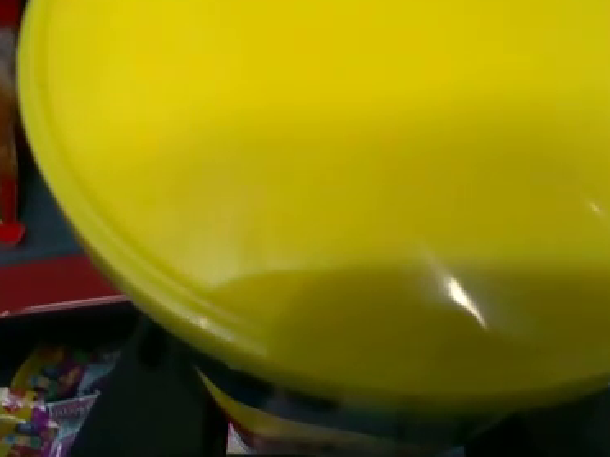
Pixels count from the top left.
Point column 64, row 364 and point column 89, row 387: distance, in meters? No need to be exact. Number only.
0.07
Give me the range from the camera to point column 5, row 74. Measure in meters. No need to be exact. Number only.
0.48
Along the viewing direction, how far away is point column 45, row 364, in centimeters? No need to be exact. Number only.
83
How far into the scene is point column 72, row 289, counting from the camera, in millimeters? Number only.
402
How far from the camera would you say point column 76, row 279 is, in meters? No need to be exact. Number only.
0.40
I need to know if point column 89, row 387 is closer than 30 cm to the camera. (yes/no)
No
